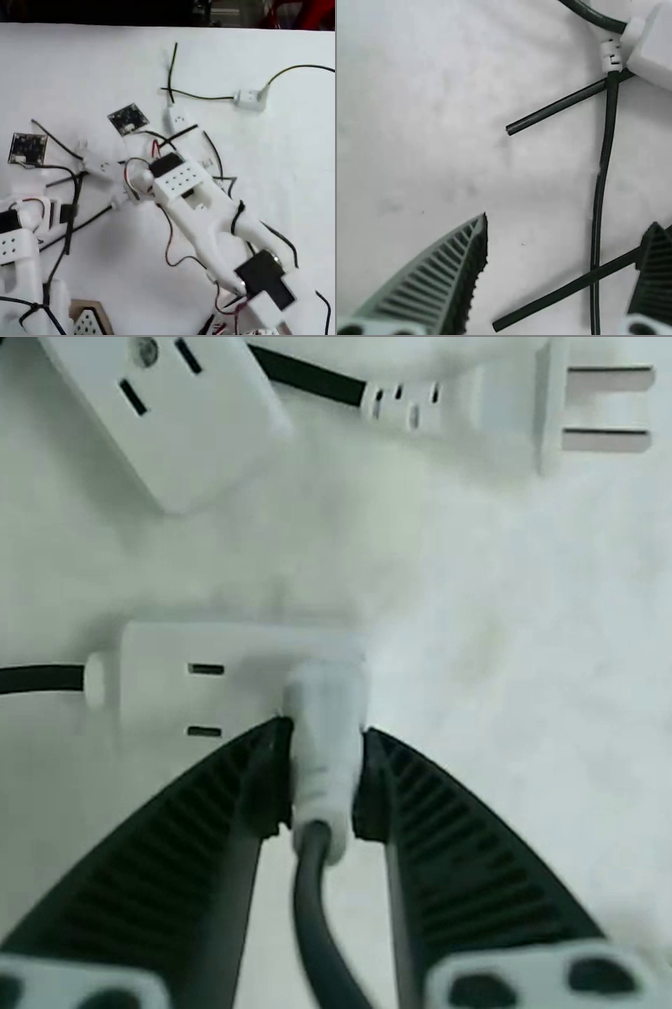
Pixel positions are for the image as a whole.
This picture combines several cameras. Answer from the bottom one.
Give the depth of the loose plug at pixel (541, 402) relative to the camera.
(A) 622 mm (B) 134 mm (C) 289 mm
(B) 134 mm

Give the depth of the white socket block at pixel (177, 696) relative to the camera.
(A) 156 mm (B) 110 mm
(A) 156 mm

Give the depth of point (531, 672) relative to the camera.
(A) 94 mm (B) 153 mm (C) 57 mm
(B) 153 mm

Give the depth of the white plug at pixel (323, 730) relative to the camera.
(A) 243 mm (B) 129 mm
(B) 129 mm

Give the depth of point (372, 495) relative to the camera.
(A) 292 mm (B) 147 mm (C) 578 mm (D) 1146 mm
(B) 147 mm

